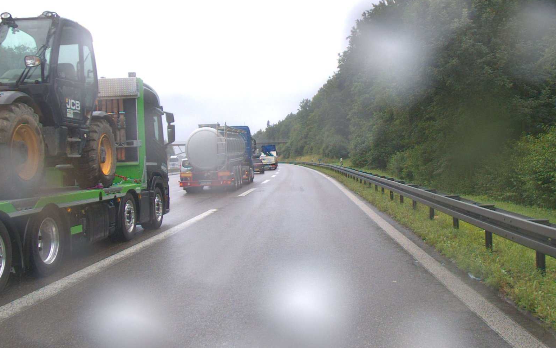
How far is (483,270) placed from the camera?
720 centimetres

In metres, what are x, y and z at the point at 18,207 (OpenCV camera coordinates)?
(-3.03, 0.37, 6.74)

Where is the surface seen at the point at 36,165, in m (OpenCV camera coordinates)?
(-3.17, -0.10, 7.55)

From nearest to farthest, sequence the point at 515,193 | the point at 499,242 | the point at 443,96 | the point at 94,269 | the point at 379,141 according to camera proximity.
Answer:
the point at 94,269, the point at 499,242, the point at 515,193, the point at 443,96, the point at 379,141

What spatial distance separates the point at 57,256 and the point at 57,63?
12.1 feet

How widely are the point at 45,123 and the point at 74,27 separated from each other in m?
1.69

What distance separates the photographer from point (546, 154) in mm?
17422

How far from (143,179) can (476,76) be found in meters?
19.0

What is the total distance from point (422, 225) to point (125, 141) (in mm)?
6198

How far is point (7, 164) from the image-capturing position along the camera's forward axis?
6997 mm

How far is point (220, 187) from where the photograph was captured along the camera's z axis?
31952 millimetres

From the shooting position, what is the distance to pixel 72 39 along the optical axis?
9298 mm

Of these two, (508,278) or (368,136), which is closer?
(508,278)

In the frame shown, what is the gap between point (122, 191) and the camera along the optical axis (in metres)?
10.4

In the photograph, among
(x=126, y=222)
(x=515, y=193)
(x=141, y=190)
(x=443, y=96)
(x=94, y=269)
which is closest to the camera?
(x=94, y=269)

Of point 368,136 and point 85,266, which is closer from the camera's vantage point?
point 85,266

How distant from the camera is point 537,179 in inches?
696

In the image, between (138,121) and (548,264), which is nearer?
(548,264)

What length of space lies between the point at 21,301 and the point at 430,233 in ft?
22.7

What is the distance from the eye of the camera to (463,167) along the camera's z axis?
30.8 m

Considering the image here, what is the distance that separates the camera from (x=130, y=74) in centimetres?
1178

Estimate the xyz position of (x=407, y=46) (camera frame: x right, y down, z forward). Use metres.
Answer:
(6.23, -5.83, 26.89)

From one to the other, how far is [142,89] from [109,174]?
2.34 m
